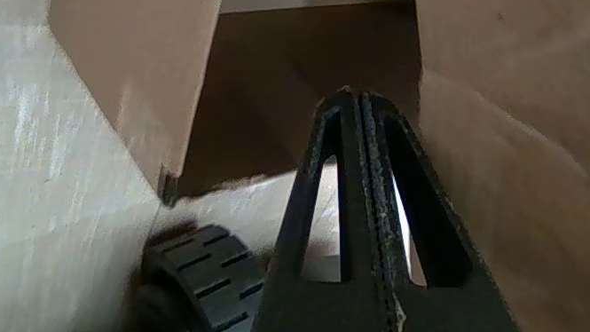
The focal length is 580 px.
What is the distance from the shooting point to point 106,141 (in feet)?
1.031

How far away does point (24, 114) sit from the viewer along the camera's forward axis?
26.8 centimetres

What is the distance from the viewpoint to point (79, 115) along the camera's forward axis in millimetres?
291

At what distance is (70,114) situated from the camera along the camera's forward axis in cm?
28.6

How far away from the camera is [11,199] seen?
0.971ft

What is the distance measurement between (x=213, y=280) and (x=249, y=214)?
0.088m

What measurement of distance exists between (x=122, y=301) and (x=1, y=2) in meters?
0.248

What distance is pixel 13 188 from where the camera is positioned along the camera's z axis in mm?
292

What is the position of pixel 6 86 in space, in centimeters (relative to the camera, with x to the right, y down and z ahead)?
(-12.7, -3.5, 25.4)

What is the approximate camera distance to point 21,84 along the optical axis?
0.258m

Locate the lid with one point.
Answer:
(537, 28)

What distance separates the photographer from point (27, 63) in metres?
0.253

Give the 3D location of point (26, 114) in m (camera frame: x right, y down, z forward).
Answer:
(-0.125, -0.024, 0.269)
